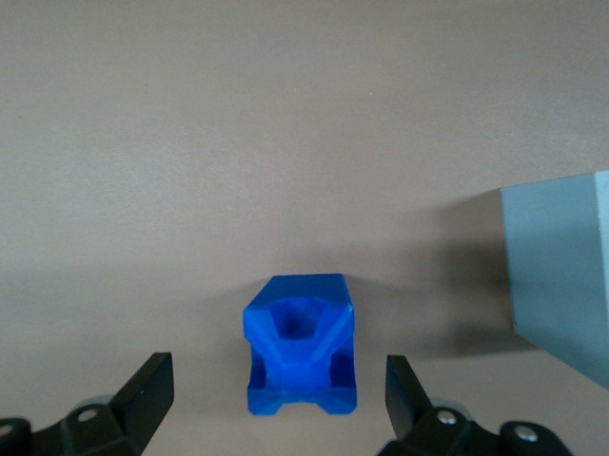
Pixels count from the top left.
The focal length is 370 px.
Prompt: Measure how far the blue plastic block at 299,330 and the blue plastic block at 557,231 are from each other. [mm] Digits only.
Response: 132

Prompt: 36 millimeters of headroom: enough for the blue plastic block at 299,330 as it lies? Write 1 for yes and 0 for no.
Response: 0

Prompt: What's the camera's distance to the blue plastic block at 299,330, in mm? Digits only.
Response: 146

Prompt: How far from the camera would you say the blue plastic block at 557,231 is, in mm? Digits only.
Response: 174

